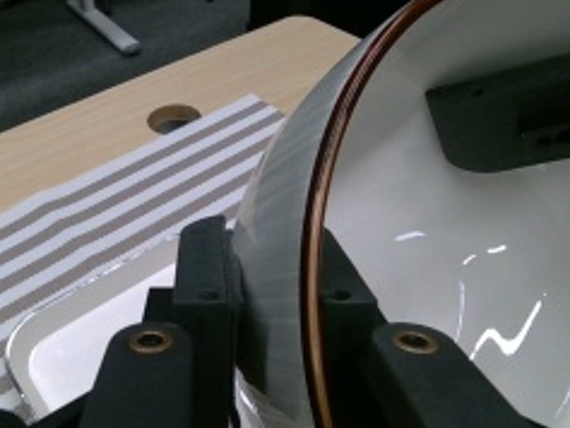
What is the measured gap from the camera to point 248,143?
1.485ft

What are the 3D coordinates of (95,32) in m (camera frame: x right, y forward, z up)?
(-0.718, 1.912, 0.687)

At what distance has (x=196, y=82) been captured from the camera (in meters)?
0.520

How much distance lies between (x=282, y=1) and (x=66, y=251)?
1.386 m

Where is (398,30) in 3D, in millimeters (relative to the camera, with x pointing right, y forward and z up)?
(17, 85, 28)

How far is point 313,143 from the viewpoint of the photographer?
77 millimetres

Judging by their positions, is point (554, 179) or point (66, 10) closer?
point (554, 179)

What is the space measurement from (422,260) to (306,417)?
0.085 meters

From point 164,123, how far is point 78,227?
15.2cm

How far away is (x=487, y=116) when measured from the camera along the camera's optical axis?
0.112 meters

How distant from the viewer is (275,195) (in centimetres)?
8.1

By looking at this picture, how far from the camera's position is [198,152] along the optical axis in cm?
43.9

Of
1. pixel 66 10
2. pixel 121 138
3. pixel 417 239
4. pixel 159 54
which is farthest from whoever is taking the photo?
pixel 66 10

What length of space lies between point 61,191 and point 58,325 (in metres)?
0.132

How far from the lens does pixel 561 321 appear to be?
0.152 m

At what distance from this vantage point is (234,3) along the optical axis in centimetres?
215.2
